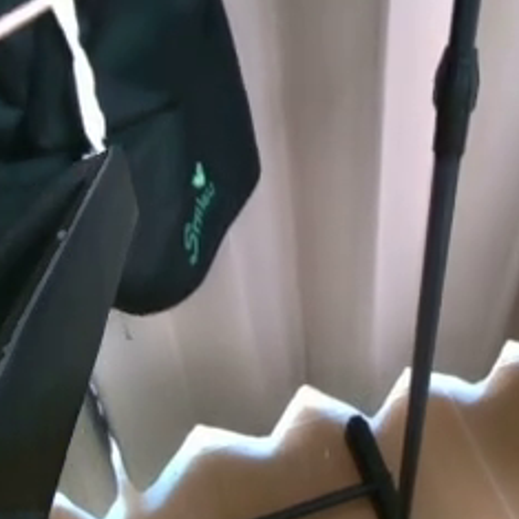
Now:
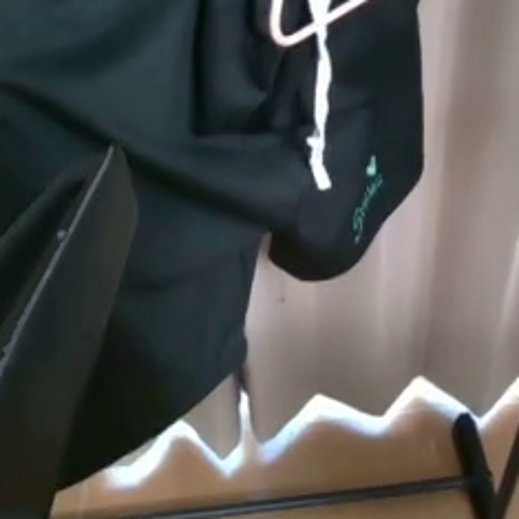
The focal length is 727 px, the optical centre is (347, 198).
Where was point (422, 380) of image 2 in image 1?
[307, 388]
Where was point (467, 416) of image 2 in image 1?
[358, 418]
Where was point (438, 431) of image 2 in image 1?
[331, 440]
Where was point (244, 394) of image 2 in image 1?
[113, 443]
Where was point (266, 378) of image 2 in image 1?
[132, 423]
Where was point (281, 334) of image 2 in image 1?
[139, 372]
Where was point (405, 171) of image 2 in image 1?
[239, 175]
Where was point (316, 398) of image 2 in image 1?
[197, 429]
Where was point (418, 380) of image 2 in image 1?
[302, 389]
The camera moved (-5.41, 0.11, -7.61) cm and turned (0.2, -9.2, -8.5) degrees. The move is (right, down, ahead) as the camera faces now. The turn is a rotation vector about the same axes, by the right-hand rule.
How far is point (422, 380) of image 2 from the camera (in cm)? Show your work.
Match in image 1: (307, 388)
Lens distortion: small
Corrected for the turn = (307, 388) rotated by (-0.2, 9.2, 8.5) degrees = (396, 392)
Disparity in x = 396 - 422 = -26 px
Pixels from centre = 396 - 347 = 49 px
Depth = (focal length × move right - pixels from centre × move ahead) / disparity = (727 × (-5.41) - 49 × (-7.61)) / (-26) = (-3933.07 - (-372.89)) / (-26) = -3560.18 / (-26) = 136.9 cm
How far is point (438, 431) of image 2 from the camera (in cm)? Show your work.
Match in image 1: (331, 440)
Lens distortion: small
Corrected for the turn = (331, 440) rotated by (-0.2, 9.2, 8.5) degrees = (412, 448)
Disparity in x = 412 - 438 = -26 px
Pixels from centre = 412 - 347 = 65 px
Depth = (focal length × move right - pixels from centre × move ahead) / disparity = (727 × (-5.41) - 65 × (-7.61)) / (-26) = (-3933.07 - (-494.65)) / (-26) = -3438.42 / (-26) = 132.2 cm
